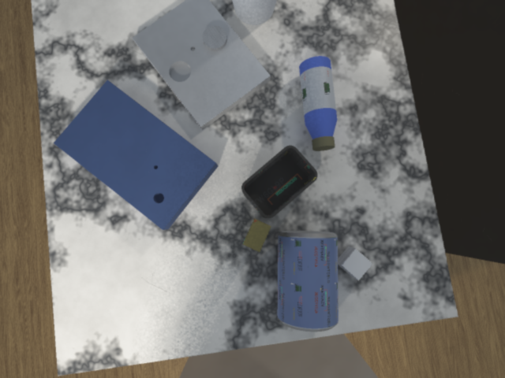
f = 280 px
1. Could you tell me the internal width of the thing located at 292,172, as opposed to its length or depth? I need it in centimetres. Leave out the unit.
5.1
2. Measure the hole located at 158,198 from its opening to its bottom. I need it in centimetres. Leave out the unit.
1.0
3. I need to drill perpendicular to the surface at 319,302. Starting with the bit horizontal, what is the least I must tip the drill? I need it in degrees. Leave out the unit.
80
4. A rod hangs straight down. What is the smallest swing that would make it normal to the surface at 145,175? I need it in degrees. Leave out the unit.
0
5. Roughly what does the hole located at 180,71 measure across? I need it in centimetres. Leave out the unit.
3.2
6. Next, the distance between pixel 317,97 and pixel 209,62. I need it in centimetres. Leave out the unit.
16.4
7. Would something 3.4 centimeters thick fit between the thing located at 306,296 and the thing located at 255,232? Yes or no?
No
